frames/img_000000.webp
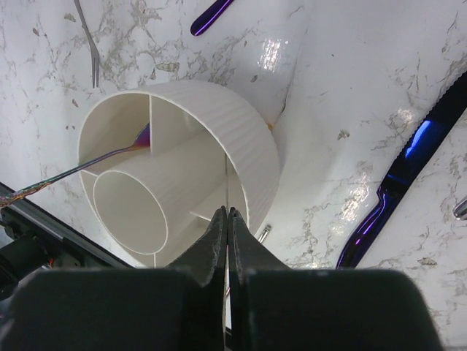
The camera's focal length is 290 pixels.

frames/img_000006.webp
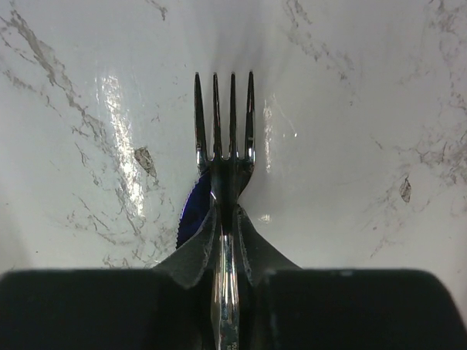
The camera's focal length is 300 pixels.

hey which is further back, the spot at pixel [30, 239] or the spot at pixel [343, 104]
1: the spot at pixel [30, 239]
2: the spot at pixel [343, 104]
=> 1
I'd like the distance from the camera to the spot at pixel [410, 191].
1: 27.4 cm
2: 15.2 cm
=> 2
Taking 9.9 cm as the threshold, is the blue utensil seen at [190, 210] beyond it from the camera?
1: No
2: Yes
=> 2
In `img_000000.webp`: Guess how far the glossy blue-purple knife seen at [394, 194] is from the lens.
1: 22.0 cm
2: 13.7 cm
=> 1
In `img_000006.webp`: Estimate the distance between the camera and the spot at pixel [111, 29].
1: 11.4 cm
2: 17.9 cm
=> 1
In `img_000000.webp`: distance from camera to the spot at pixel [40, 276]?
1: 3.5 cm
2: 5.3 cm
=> 1
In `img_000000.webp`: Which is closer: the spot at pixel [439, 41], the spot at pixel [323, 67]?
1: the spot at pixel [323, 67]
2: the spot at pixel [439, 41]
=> 2
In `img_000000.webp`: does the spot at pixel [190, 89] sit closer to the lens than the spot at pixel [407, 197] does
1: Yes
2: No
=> 1
